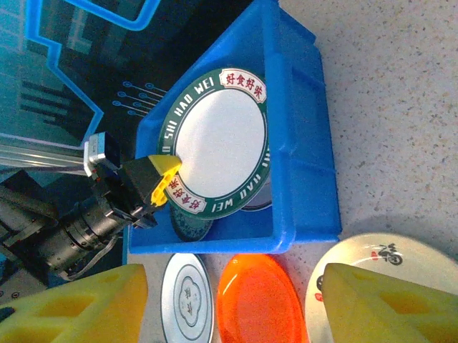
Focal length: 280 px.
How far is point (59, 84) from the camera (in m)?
0.54
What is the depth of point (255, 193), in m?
0.28
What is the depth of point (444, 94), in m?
0.22
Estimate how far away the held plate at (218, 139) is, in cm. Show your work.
Physical span ~ 17.8 cm
Opposite edges: (209, 72), (216, 218)
Apparent span = sqrt((216 - 209)**2 + (218 - 72)**2) = 146 px
Distance = focal length * physical span / apparent span = 280 * 17.8 / 146 = 34.1 cm
